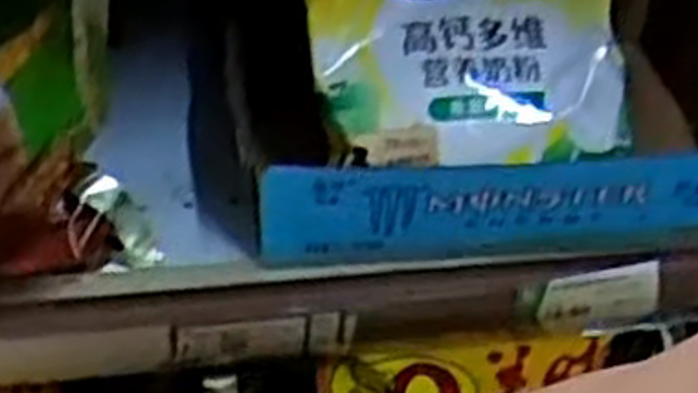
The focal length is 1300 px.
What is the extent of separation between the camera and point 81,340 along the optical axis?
590 millimetres

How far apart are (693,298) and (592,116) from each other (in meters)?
0.119

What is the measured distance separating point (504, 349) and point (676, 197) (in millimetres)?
112

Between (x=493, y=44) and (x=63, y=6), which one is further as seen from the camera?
(x=493, y=44)

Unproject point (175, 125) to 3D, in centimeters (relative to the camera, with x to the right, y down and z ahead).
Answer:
(-8.6, -3.5, 64.7)

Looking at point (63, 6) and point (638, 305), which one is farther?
point (638, 305)

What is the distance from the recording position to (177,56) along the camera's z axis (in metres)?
0.654

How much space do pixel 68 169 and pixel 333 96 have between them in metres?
0.122

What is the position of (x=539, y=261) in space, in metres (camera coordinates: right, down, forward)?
(0.090, 0.031, 0.620)

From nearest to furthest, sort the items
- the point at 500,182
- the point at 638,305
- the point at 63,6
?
the point at 63,6
the point at 500,182
the point at 638,305

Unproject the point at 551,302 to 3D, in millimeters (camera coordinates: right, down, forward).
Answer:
(97, 51, 625)

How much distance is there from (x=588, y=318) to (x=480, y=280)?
6.3 centimetres

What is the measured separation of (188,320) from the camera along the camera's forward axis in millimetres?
592

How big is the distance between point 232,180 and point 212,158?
15 millimetres

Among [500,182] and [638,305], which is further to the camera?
[638,305]

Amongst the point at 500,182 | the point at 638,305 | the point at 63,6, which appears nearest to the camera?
the point at 63,6

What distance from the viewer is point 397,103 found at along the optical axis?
58.5 cm

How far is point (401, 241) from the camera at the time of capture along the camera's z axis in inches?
23.54

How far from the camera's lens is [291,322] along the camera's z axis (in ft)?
1.965

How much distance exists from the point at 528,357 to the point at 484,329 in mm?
29

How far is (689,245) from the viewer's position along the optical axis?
627mm

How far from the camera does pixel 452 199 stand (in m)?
0.586

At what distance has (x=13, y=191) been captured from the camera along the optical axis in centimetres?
52.8
